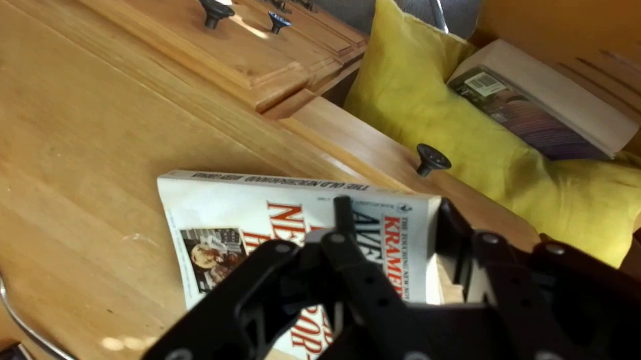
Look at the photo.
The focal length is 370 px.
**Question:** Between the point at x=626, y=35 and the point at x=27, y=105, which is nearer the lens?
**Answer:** The point at x=626, y=35.

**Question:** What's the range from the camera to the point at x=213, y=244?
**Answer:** ~8.8 inches.

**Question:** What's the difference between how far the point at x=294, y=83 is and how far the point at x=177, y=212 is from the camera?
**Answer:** ~4.3 inches.

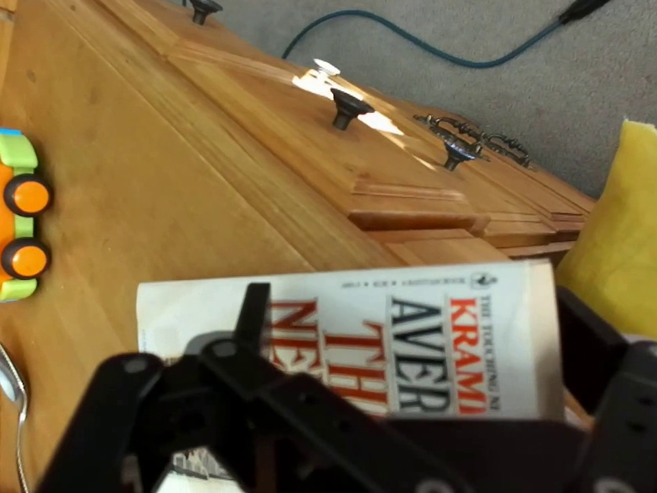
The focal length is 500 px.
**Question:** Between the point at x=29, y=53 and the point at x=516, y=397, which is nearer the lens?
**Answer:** The point at x=516, y=397.

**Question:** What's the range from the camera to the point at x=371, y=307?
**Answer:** ~5.6 inches.

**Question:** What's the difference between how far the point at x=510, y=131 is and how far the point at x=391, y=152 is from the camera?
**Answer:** ~22.6 inches.

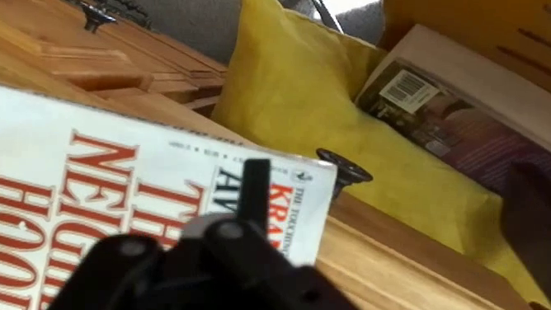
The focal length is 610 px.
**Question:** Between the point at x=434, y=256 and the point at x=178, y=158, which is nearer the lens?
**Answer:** The point at x=178, y=158.

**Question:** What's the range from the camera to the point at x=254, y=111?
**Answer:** ~18.1 inches.

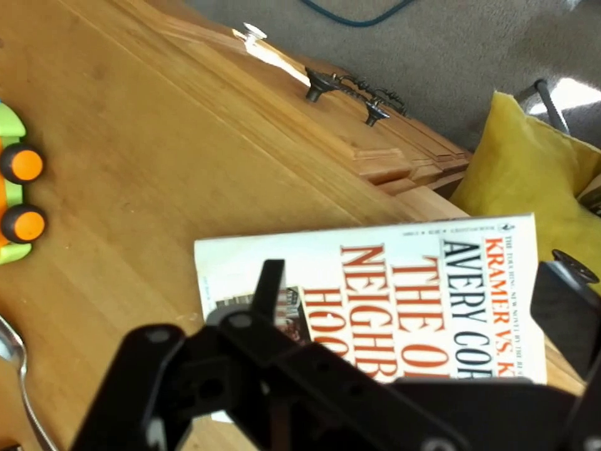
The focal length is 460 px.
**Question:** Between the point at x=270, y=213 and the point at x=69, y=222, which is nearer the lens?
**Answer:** The point at x=270, y=213.

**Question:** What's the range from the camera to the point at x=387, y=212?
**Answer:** ~9.3 inches.

